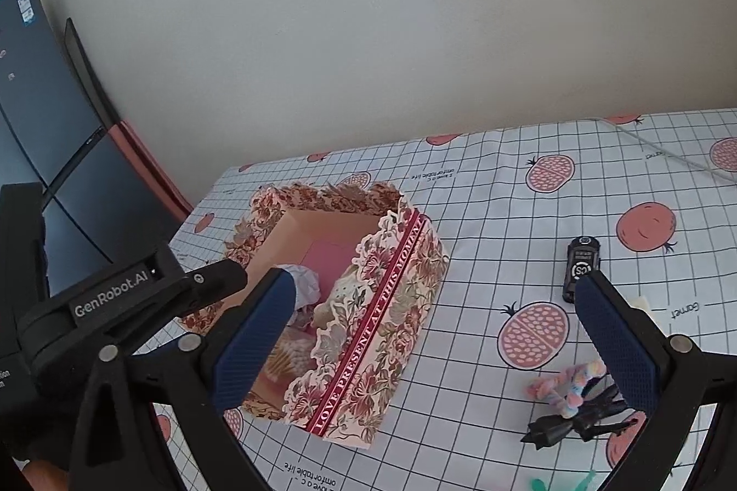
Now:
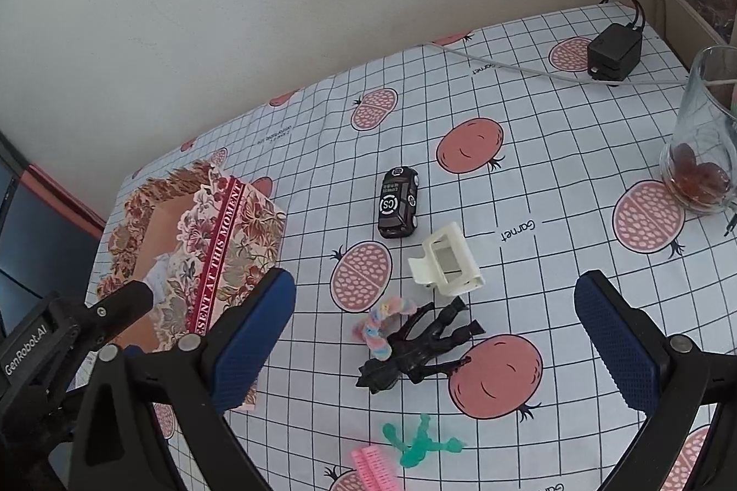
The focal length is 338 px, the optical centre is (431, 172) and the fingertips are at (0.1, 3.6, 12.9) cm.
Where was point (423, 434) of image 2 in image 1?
out of view
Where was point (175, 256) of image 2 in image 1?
[346, 280]
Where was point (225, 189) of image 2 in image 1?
[408, 221]
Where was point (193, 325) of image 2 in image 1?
[346, 357]
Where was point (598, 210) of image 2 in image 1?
out of view
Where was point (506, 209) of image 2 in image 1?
[677, 290]
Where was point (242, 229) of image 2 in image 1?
[415, 266]
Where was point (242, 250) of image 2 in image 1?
[410, 287]
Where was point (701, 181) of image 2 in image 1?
out of view
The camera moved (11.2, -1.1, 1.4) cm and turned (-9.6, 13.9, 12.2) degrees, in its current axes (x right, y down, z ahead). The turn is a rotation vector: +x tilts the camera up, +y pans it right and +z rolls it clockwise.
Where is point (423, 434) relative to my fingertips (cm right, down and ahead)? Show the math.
In image 1: out of view, so can't triangulate
Depth by eye ≈ 20.0 cm
Right of the camera ≈ -0.7 cm
Down from the camera ≈ 19.9 cm
From the fingertips = (right, down, depth) - fingertips = (-0.7, 19.9, 20.0) - (0.1, 3.6, 12.9) = (-0.8, 16.3, 7.1) cm
If I closed now, would that point be between the fingertips? no
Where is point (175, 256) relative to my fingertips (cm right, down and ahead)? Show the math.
In image 1: (346, 280)
Lens distortion: too large to triangulate
Depth by eye ≈ 22.4 cm
Right of the camera ≈ -22.3 cm
Down from the camera ≈ 7.3 cm
From the fingertips = (right, down, depth) - fingertips = (-22.3, 7.3, 22.4) - (0.1, 3.6, 12.9) = (-22.4, 3.7, 9.5) cm
If I closed now, would that point be between the fingertips? no
